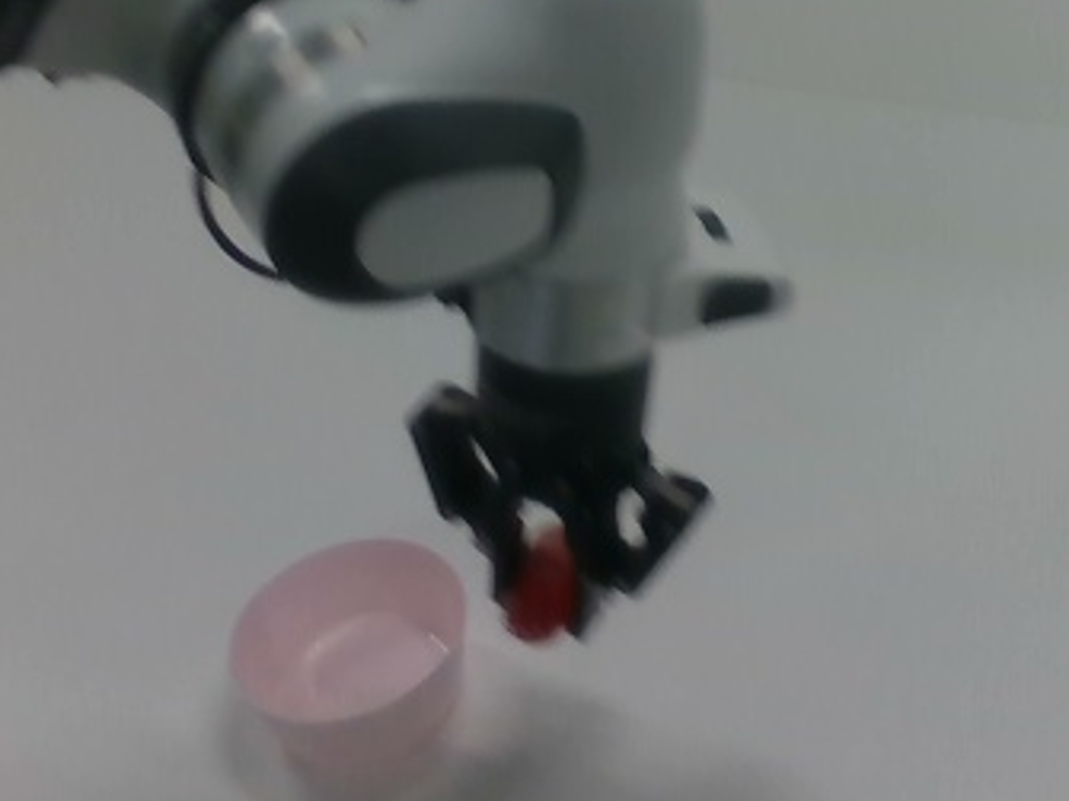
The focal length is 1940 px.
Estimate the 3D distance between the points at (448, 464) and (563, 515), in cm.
6.1
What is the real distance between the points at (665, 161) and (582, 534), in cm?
19.8
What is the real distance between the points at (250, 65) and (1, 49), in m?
0.090
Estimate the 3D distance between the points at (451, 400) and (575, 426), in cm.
9.4
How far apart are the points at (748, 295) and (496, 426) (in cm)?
11.5
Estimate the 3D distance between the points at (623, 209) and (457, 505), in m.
0.213
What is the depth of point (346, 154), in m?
0.628
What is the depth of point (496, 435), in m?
0.785
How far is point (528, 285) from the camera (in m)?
0.722
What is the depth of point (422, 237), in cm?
64.9
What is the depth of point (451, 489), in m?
0.854
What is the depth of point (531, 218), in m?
0.668
